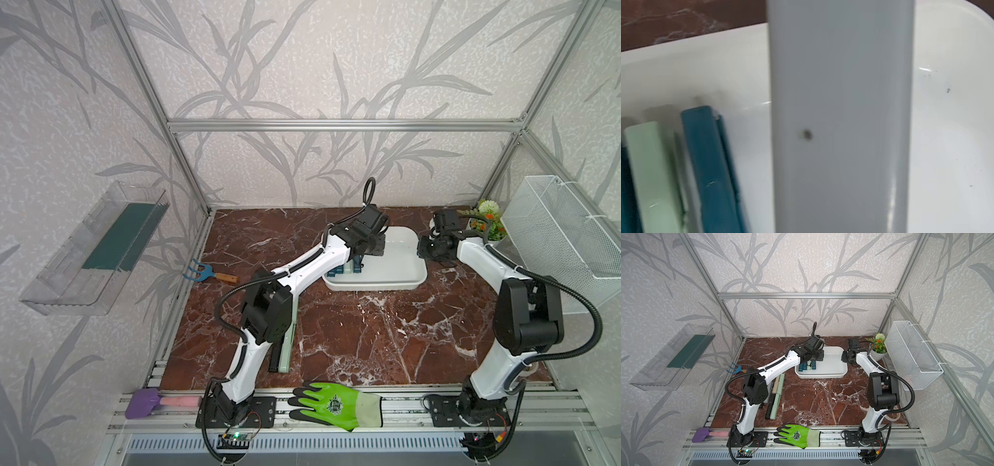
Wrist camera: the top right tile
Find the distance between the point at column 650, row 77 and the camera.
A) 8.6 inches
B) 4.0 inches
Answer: A) 8.6 inches
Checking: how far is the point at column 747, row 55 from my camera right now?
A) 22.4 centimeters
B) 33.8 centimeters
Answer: A) 22.4 centimeters
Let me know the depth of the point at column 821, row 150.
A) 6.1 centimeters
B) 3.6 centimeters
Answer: A) 6.1 centimeters
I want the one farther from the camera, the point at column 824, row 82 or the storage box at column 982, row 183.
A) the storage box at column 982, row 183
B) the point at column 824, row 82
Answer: A) the storage box at column 982, row 183
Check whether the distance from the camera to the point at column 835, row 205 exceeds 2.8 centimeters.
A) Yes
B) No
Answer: A) Yes
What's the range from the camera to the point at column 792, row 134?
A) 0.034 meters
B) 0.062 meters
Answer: B) 0.062 meters
